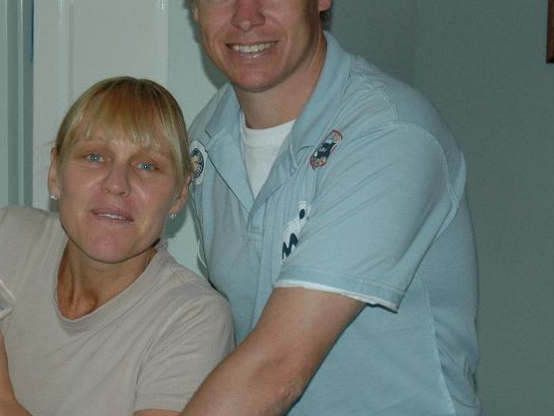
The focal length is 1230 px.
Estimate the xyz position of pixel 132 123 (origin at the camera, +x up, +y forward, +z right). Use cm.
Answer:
(11, 166, -19)

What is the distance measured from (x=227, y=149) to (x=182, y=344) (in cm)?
30

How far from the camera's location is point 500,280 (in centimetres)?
409

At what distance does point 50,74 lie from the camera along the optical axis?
2.87 metres

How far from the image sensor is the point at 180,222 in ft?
8.01

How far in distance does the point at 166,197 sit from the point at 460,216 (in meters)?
0.40

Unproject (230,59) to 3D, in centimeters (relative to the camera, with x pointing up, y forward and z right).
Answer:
(20, 166, -6)

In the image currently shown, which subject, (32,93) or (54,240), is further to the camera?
(32,93)

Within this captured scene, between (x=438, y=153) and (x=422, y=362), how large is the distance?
0.92 ft

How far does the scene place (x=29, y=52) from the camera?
9.55 ft

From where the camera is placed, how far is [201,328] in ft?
5.35

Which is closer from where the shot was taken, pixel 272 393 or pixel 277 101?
pixel 272 393

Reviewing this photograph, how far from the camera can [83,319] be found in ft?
5.52

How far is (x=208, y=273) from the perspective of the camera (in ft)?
6.15

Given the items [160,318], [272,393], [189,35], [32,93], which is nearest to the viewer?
[272,393]

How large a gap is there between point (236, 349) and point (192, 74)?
3.74ft

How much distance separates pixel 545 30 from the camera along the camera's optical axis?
3983 mm

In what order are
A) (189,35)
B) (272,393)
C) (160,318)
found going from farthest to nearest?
(189,35), (160,318), (272,393)

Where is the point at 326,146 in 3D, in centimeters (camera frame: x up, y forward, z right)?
(8, 155, 6)

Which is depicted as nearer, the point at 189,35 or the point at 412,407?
the point at 412,407

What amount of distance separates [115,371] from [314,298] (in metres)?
0.37

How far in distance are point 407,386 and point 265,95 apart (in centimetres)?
44

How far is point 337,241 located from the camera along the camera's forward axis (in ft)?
4.65
